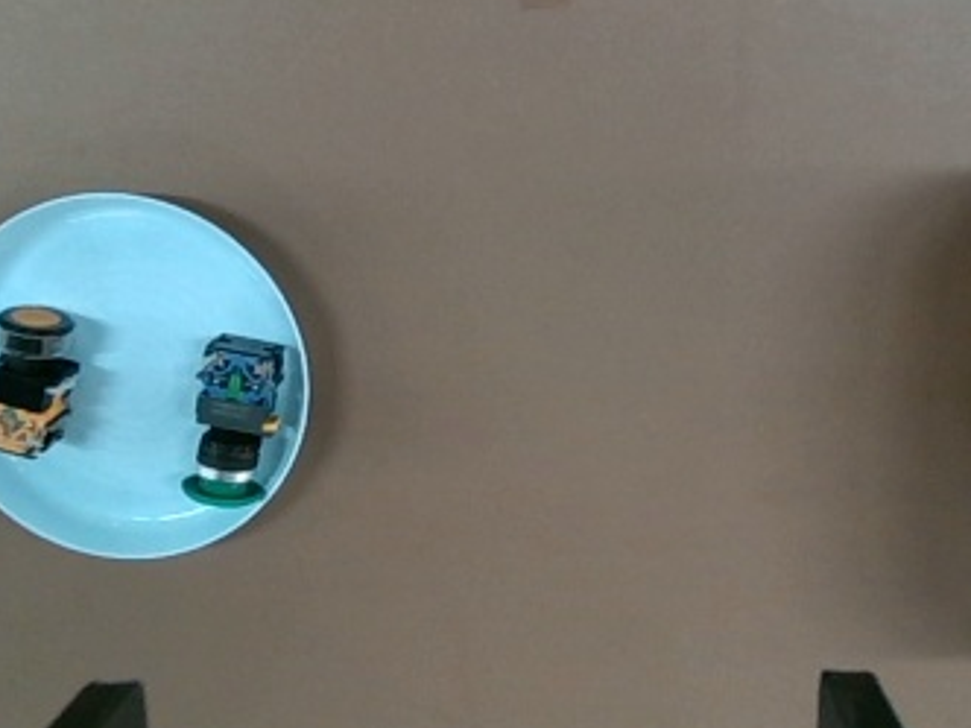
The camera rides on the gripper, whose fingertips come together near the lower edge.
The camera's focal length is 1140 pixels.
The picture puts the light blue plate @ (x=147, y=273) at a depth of 55 cm.
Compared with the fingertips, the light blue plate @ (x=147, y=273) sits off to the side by 19 cm to the left.
